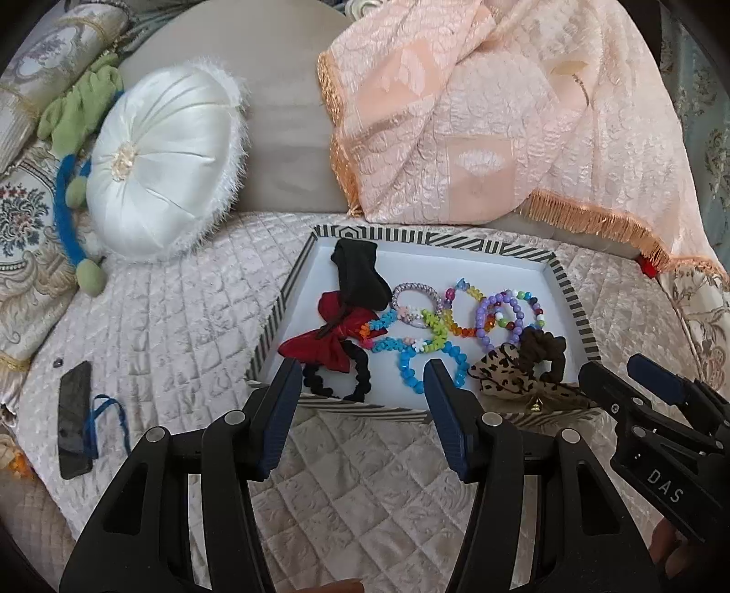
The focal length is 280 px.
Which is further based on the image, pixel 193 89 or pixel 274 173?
pixel 274 173

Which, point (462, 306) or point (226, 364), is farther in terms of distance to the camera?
point (462, 306)

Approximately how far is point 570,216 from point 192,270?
595 millimetres

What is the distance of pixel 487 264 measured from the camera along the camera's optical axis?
0.34 metres

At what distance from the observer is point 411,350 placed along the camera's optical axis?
255 mm

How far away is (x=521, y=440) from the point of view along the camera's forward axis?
0.06 m

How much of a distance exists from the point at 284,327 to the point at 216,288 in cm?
13.3

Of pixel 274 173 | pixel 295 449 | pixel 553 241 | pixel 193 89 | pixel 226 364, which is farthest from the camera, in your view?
pixel 274 173

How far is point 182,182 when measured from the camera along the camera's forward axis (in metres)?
0.32

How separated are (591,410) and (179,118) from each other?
2.004ft

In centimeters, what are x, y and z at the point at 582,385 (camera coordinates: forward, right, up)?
(11.6, 12.4, -4.8)

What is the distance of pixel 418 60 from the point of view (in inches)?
11.22

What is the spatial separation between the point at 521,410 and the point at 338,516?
17.4 cm

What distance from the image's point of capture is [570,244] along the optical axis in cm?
39.9

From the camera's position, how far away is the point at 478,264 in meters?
0.35

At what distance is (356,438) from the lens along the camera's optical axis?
0.681 ft

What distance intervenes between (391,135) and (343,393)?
33.7cm

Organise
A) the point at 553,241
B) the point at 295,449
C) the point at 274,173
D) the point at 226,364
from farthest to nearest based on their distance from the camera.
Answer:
1. the point at 274,173
2. the point at 553,241
3. the point at 226,364
4. the point at 295,449

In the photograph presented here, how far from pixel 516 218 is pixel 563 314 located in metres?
0.19

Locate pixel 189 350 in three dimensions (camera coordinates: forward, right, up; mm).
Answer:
(269, -192, -57)

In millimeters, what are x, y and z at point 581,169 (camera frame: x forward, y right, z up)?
(298, 336, 198)

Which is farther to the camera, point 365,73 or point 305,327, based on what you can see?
point 365,73

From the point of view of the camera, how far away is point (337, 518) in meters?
0.16
